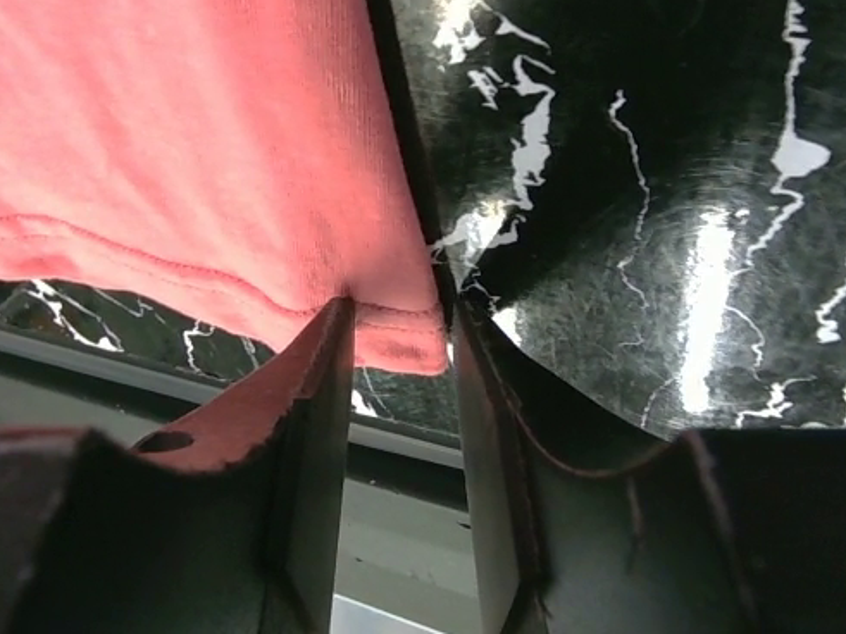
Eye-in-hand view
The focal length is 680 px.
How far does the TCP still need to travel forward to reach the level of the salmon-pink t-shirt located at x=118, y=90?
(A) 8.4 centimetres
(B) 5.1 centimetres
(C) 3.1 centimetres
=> C
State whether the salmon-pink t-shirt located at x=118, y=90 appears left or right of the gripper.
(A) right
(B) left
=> B
